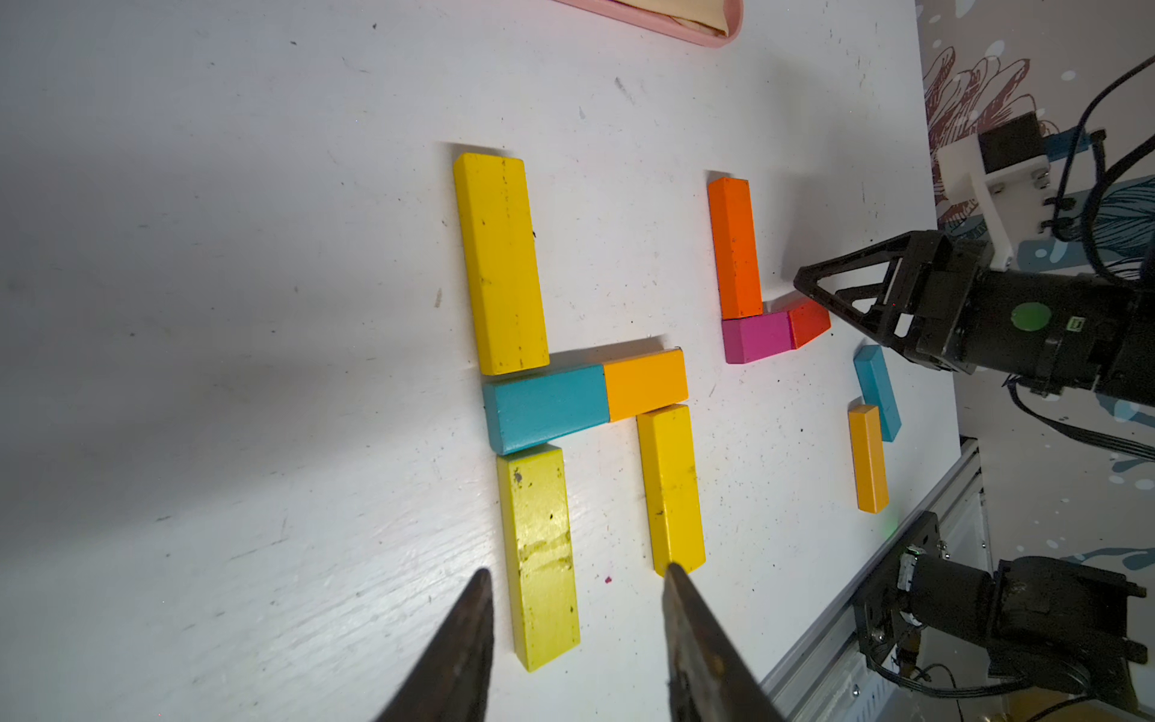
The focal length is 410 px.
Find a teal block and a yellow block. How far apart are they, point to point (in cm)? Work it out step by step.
Teal block: at (535, 407), depth: about 18.5 cm
Yellow block: at (487, 176), depth: about 17.7 cm
Gap in the image plane: about 9.8 cm
Depth gap = 18.5 - 17.7 = 0.8 cm
Straight-line distance = sqrt(gap in the image plane^2 + depth gap^2) = sqrt(9.8^2 + 0.8^2) = 9.8 cm
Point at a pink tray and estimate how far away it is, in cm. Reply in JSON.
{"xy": [680, 31], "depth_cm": 25.6}
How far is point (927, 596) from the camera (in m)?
0.386
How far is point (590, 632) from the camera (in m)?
0.215
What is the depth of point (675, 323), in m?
0.258
